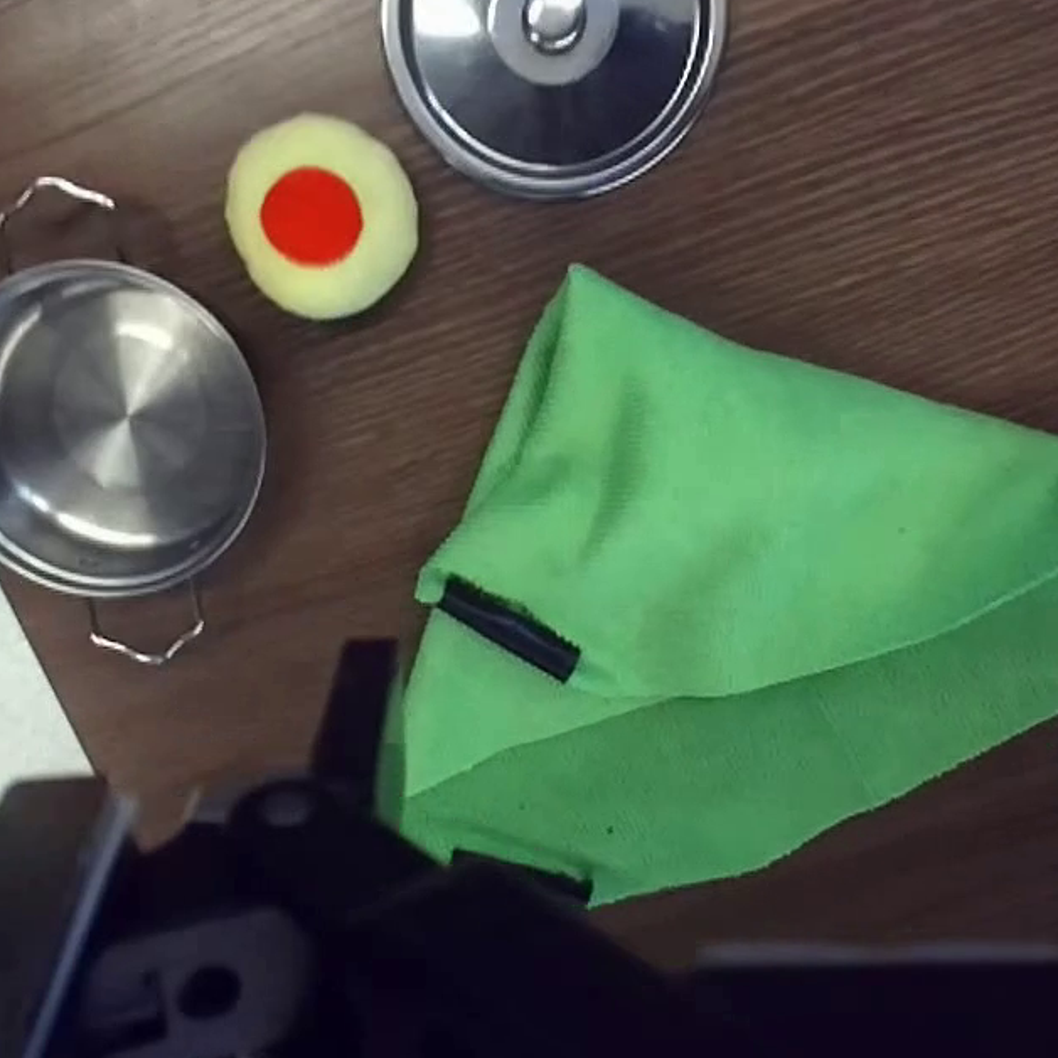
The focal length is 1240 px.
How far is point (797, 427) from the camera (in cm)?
34.6
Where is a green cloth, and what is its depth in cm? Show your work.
Pixel: (804, 541)
Opposite edges: (446, 539), (1009, 740)
Size in the image = √((1009 − 446)² + (740 − 539)²) = 598 px
Physical size ≈ 19.0 cm
Depth = focal length × physical size / size in the image = 1240 × 19.0 / 598 = 39.4 cm
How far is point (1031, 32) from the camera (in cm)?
34.6
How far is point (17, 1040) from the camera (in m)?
0.084
